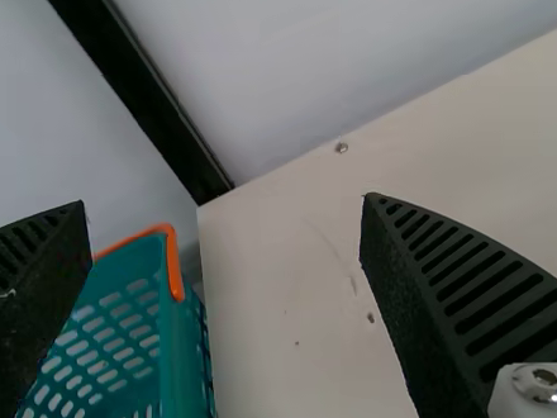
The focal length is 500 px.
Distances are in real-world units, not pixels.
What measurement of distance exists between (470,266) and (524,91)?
0.44m

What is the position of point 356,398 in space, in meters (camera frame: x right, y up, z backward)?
(0.051, -0.126, -0.329)

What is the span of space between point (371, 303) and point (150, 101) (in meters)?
0.29

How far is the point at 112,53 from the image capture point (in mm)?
462

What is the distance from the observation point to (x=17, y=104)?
51.3 centimetres

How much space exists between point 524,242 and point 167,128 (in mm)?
351

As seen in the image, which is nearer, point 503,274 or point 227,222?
point 503,274

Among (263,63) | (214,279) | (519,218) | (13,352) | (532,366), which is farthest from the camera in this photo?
(263,63)

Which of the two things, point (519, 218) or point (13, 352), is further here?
point (519, 218)

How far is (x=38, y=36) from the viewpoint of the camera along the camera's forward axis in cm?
47.7

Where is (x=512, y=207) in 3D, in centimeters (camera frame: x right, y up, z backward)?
(17.9, 0.1, -38.4)

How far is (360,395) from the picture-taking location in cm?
32.9

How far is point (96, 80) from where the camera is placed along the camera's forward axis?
0.51 metres

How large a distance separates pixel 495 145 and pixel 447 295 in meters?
0.38

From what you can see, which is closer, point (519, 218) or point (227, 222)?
point (519, 218)

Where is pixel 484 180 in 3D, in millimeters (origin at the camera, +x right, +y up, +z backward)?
(170, 24, -415)

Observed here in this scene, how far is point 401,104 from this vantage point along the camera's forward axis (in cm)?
59.3

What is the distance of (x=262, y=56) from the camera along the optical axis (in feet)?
1.74

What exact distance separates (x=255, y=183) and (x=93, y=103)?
196mm

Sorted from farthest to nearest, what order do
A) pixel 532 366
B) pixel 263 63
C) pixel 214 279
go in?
pixel 263 63, pixel 214 279, pixel 532 366

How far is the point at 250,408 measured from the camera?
0.36 metres

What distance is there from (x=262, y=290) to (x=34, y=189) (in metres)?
0.32

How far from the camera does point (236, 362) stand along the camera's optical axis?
1.280 ft
